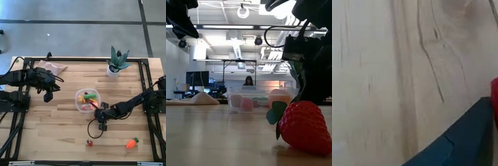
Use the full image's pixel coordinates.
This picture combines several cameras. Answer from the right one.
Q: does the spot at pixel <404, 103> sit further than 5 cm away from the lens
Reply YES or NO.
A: YES.
